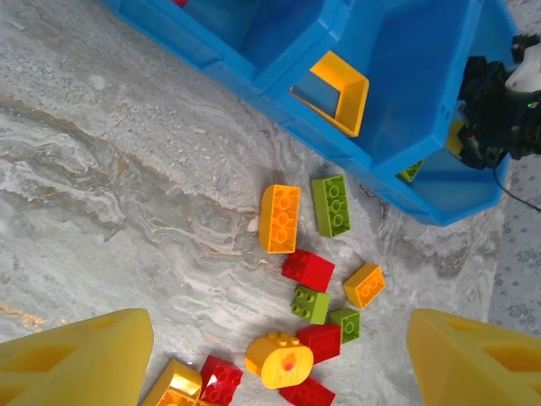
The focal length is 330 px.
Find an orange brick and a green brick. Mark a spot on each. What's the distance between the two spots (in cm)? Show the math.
Orange brick: at (280, 219), depth ≈ 32.3 cm
Green brick: at (330, 205), depth ≈ 35.2 cm
Gap in the image plane ≈ 5.6 cm
Depth gap = 35.2 - 32.3 = 2.9 cm
Straight-line distance = √(gap in the image plane² + depth gap²) = √(5.6² + 2.9²) = 6.3 cm
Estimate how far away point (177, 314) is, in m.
0.284
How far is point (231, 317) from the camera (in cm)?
31.5
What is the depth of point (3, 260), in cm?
21.4
